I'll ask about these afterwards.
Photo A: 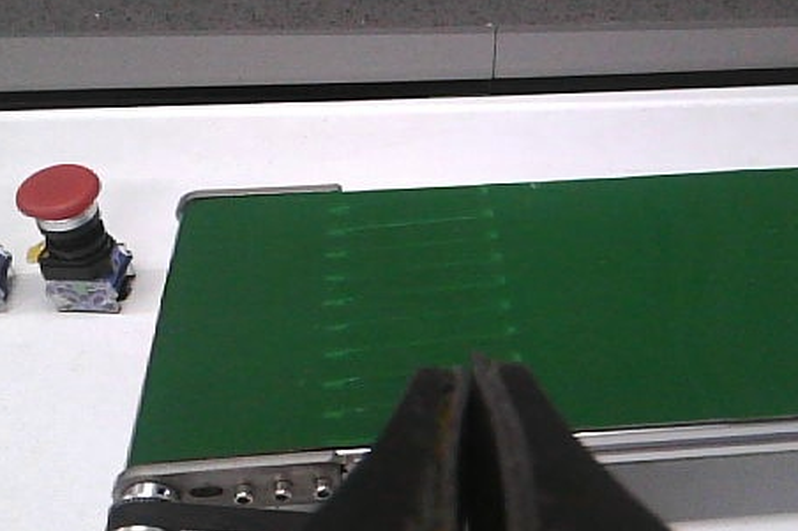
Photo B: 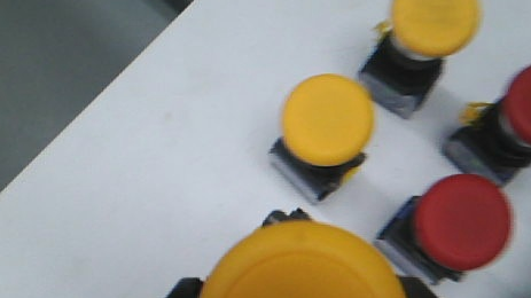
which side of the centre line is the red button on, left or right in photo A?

left

